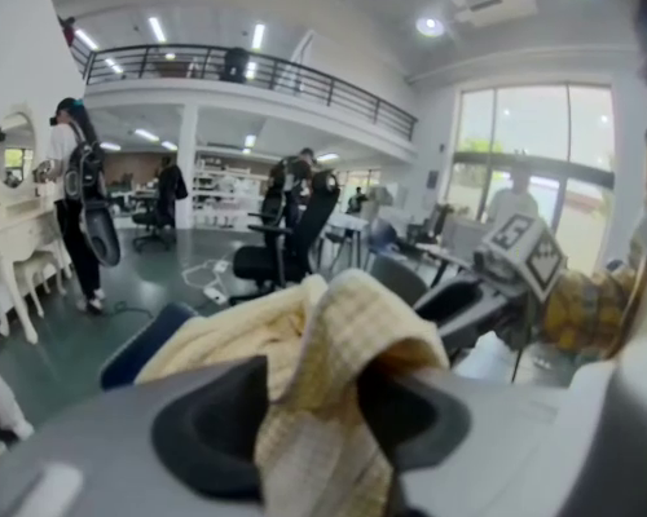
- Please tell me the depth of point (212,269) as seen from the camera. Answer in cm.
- ~194.6 cm.
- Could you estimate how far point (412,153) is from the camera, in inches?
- ~174.2 in.
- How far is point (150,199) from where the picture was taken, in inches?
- ~79.6 in.
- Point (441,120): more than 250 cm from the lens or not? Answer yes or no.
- Yes.
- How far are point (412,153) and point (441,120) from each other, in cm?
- ~108.6 cm.
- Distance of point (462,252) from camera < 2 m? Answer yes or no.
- Yes.
